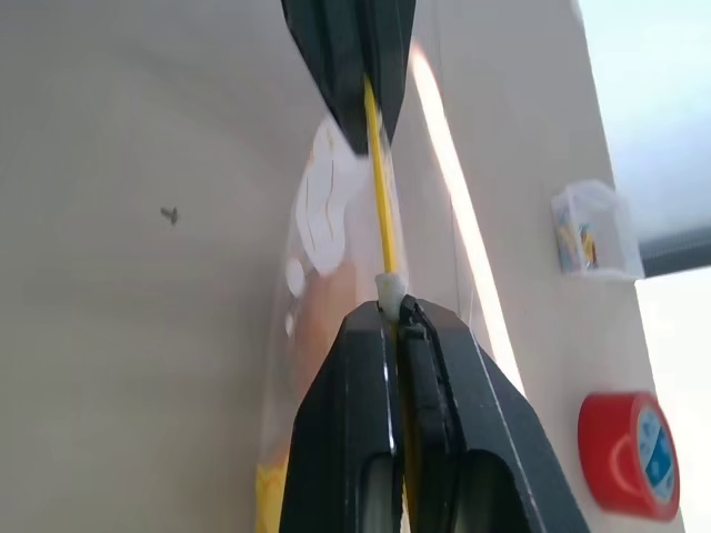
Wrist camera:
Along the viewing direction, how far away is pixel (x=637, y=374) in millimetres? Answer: ~525mm.
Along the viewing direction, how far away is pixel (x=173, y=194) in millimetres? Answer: ~205mm.
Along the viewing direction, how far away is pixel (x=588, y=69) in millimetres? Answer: ~716mm.
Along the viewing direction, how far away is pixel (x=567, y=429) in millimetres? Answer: ~391mm.
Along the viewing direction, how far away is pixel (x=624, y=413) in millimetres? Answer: ~389mm.
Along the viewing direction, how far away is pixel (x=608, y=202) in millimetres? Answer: ~498mm.
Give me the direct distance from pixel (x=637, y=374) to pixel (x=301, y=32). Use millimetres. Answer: ~585mm.
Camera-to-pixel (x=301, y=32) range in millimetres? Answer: ~106mm.
